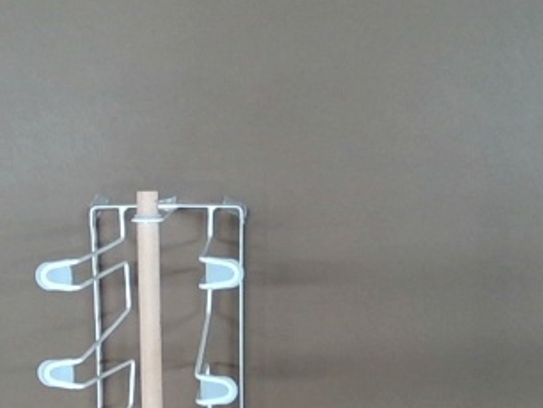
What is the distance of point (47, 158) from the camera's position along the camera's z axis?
591mm

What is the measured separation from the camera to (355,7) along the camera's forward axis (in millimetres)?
607

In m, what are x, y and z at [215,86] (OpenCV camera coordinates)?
(-0.049, -0.099, 0.600)

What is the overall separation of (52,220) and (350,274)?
0.873 ft

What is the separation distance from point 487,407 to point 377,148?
0.836 feet

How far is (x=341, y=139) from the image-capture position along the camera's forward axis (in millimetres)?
608

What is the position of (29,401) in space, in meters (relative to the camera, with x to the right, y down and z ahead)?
(-0.221, 0.180, 0.595)

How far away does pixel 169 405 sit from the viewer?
1.979 feet

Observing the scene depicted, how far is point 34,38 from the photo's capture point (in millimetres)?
589

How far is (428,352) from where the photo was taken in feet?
2.030

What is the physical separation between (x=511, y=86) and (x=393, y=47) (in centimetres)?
10.7

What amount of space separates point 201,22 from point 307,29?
0.294ft

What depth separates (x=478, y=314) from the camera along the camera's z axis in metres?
0.621

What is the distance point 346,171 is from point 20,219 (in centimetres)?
28.8

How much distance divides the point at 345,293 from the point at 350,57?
0.201 m

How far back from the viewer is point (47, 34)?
59.0 cm

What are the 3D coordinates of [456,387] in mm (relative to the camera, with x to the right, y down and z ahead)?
(167, 166, 621)

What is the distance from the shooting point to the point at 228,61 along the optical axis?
600 millimetres
